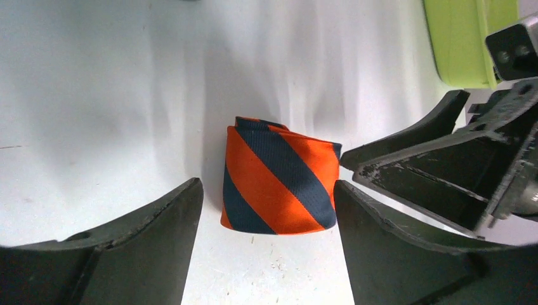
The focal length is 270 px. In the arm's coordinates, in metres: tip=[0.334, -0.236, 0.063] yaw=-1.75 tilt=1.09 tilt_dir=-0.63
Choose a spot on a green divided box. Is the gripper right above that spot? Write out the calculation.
Green divided box: pixel (464, 20)
Spot straight below the gripper: (242, 183)
Error right in the picture ≈ 0.370 m
Error up in the picture ≈ 0.223 m
Picture right, in the arm's axes = (cos(yaw), sin(yaw)) = (cos(-1.75), sin(-1.75)) = (-0.178, -0.984)
Picture up, in the arm's axes = (-sin(yaw), cos(yaw)) = (0.984, -0.178)
Move = error right × picture right + error up × picture up = 0.370 × (-0.178, -0.984) + 0.223 × (0.984, -0.178) = (0.154, -0.404) m
Target = tip + move = (0.334, -0.236) + (0.154, -0.404) = (0.488, -0.640) m
Length of the move = √(0.154² + (-0.404)²) = 0.432 m
Lined up (within 0.02 m)? 0.432 ≥ 0.02, so no
